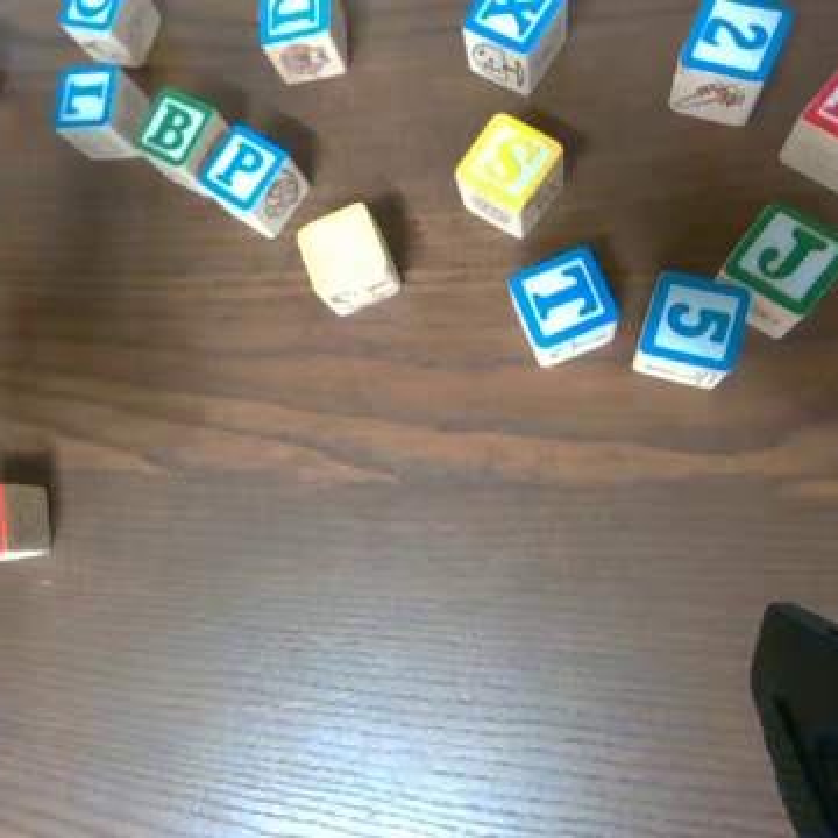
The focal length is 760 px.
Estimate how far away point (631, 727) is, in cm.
26.7
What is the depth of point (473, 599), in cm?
28.8
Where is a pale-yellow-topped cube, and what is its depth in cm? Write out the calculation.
Position in the image: (341, 243)
Opposite edges: (328, 217), (367, 307)
Span in pixels = √((367 − 328)² + (307 − 217)²) = 98 px
Real span ≈ 3.9 cm
Distance = focal length × real span / span in pixels = 760 × 3.9 / 98 = 30.2 cm
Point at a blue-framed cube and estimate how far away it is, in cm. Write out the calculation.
Position in the image: (564, 299)
Opposite edges: (522, 326), (607, 288)
Span in pixels = √((607 − 522)² + (326 − 288)²) = 93 px
Real span ≈ 3.2 cm
Distance = focal length × real span / span in pixels = 760 × 3.2 / 93 = 26.2 cm
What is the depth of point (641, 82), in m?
0.302
